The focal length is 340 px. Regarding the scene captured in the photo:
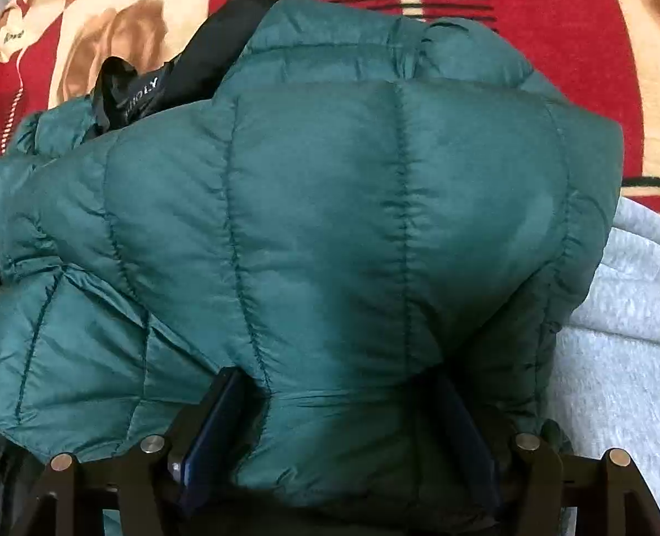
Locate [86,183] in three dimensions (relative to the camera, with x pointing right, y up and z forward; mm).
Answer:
(-96, 35, 106)

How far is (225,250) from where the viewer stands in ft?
0.320

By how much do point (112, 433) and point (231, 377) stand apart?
0.061 m

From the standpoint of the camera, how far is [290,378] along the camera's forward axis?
3.97 inches

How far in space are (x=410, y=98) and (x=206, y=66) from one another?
13.1 centimetres

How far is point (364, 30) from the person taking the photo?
135 mm

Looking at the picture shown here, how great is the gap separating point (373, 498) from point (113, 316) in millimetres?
115

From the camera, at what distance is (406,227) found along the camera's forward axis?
0.292 ft

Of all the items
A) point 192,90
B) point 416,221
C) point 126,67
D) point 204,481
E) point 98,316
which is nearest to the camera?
point 204,481

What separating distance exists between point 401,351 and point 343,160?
0.184 ft

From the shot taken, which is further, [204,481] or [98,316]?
[98,316]

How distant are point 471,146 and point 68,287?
166 millimetres

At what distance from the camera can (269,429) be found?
0.094m

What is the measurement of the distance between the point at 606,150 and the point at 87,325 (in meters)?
0.209

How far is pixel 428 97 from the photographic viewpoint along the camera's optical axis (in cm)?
8.8

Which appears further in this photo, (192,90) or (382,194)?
(192,90)

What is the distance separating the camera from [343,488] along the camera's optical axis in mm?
76

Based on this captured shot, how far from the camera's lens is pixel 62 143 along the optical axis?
19.6 centimetres

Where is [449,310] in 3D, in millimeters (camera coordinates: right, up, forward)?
(34, -12, 92)

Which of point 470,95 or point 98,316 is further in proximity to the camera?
point 98,316

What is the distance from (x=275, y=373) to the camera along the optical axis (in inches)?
4.00

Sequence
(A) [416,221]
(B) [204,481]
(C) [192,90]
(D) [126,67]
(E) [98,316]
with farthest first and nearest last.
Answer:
(D) [126,67] → (C) [192,90] → (E) [98,316] → (A) [416,221] → (B) [204,481]

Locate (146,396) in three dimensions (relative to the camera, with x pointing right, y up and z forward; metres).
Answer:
(-0.071, -0.048, 0.111)
